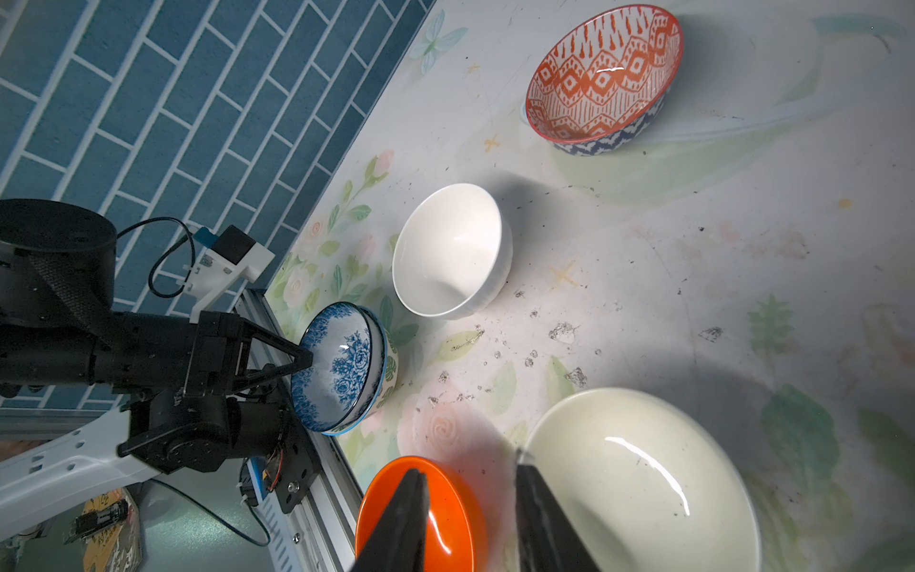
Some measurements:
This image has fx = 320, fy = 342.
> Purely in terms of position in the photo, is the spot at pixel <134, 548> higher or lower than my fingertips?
In the photo, the spot at pixel <134, 548> appears lower than the fingertips.
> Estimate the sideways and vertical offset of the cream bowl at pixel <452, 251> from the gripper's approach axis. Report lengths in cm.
Aligning the claw with the cream bowl at pixel <452, 251> in gripper coordinates takes 0.9 centimetres to the left and 2.4 centimetres down.
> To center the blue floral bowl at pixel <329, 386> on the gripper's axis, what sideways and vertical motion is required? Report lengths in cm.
It's 13.8 centimetres to the left and 14.1 centimetres down.
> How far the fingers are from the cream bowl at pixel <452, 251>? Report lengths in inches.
approx 10.1 inches
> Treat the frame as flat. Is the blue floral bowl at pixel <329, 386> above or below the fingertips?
In the frame, the blue floral bowl at pixel <329, 386> is above the fingertips.
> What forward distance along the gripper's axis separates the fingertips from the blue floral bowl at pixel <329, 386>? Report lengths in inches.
Around 7.7 inches to go.
